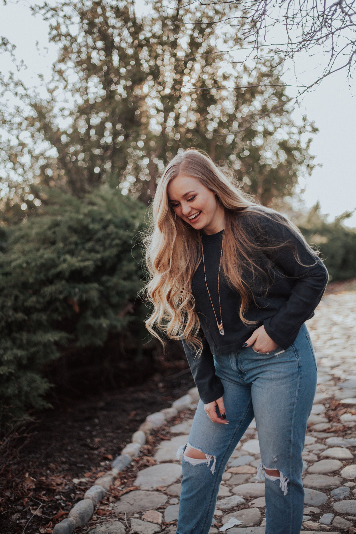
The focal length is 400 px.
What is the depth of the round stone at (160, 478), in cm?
324.0
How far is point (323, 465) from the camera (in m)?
3.02
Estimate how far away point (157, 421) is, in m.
4.19
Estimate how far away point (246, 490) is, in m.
2.90
